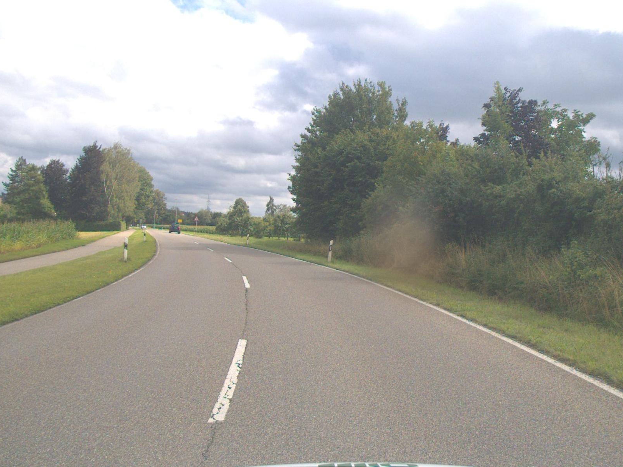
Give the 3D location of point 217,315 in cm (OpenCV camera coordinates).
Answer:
(-175, 145, 1180)

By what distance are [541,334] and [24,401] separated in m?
6.75

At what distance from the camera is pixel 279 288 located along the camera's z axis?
16873mm

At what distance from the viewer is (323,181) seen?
4047 cm

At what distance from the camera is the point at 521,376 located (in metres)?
6.69

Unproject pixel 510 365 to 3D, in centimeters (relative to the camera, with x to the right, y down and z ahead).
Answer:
(230, 146, 721)

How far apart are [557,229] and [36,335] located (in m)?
12.1

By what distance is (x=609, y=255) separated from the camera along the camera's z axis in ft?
42.1

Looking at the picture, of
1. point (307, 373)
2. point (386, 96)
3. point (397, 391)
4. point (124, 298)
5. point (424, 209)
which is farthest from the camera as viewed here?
point (386, 96)

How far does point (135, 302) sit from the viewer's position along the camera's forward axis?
13.6 m

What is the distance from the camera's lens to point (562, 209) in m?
15.4

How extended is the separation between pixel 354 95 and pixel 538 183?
93.6ft

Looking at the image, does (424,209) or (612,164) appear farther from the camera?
(424,209)

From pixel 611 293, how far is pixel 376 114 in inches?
1419

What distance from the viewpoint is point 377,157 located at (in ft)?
119

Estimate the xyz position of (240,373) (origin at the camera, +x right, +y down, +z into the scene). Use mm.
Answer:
(-782, 1480, 7032)

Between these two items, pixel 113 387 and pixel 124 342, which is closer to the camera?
pixel 113 387

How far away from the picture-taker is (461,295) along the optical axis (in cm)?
1573

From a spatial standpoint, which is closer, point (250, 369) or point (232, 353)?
point (250, 369)

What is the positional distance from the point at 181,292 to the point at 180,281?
319 cm

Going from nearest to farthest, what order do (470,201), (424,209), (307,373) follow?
(307,373) < (470,201) < (424,209)

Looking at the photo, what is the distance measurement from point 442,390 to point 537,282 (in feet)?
26.6

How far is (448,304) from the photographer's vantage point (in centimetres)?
1291
